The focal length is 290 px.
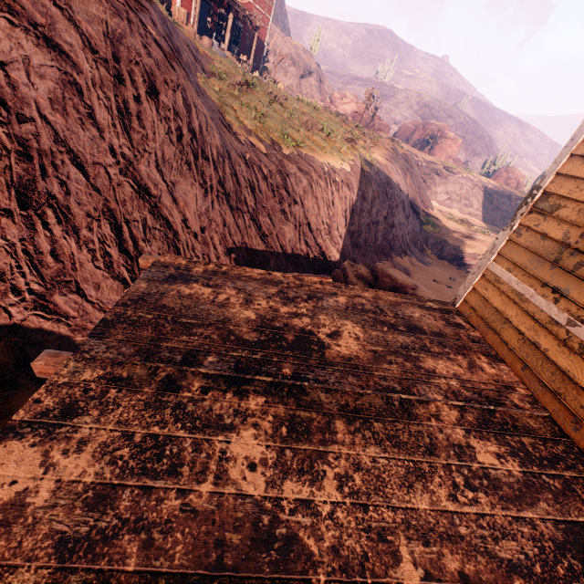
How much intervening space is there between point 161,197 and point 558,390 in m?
9.26

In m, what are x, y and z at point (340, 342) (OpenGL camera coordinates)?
(0.53, -0.55, -3.16)

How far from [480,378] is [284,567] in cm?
266

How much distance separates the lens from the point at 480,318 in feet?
13.1

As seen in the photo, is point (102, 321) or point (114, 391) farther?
point (102, 321)

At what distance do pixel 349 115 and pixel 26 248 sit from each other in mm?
43863

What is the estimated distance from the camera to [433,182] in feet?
135

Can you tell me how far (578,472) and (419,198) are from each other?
28.7 m

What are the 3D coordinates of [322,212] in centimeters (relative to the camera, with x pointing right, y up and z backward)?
(142, 372, -1360)

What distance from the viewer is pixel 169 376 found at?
2.36 metres

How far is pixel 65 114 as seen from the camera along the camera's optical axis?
7.03 m

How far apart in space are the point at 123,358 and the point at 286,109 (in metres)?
19.5

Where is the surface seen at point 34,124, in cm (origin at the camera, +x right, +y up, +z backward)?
(-593, 386, -672)

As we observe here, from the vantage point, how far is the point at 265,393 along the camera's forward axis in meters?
2.41

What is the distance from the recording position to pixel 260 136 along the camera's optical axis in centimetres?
1246

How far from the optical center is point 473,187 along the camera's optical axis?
136 ft

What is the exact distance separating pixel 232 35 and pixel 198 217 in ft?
75.4

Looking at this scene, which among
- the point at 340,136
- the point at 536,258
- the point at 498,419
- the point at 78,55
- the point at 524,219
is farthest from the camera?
the point at 340,136

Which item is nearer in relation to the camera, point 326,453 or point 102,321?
point 326,453

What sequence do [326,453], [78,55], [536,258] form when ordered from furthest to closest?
[78,55] > [536,258] > [326,453]

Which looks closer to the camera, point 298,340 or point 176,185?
point 298,340

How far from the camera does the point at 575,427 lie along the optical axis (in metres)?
2.66

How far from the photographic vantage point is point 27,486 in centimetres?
157
